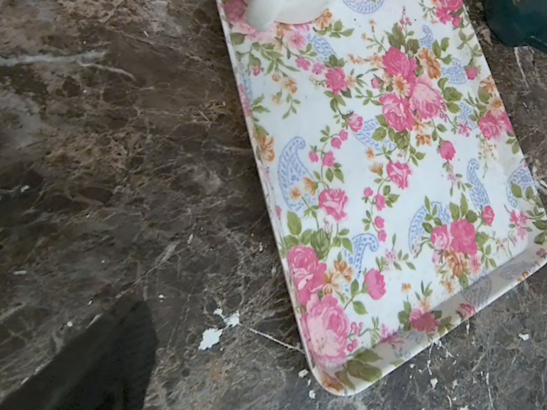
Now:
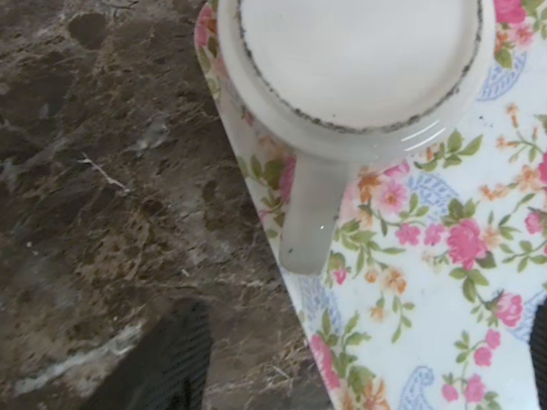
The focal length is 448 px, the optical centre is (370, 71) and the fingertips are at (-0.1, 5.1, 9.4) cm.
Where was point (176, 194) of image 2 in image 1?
out of view
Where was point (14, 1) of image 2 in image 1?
out of view
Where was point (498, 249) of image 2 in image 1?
[353, 89]
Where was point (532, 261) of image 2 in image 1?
[371, 102]
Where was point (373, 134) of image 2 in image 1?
out of view
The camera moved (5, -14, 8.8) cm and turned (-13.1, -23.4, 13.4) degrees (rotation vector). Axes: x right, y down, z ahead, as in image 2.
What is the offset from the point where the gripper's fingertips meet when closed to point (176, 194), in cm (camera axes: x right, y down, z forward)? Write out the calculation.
In image 1: out of view, so can't triangulate
Depth ≈ 19.0 cm
Right of the camera ≈ -8.2 cm
Down from the camera ≈ 4.9 cm
From the fingertips = (right, down, depth) − fingertips = (-8.2, 4.9, 19.0) − (-0.1, 5.1, 9.4) = (-8.1, -0.2, 9.6) cm
Between the fingers? no
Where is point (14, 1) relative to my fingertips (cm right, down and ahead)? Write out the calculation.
In image 1: out of view, so can't triangulate
Depth ≈ 20.3 cm
Right of the camera ≈ -16.1 cm
Down from the camera ≈ -3.0 cm
From the fingertips = (right, down, depth) − fingertips = (-16.1, -3.0, 20.3) − (-0.1, 5.1, 9.4) = (-16.0, -8.1, 10.9) cm
Between the fingers? no
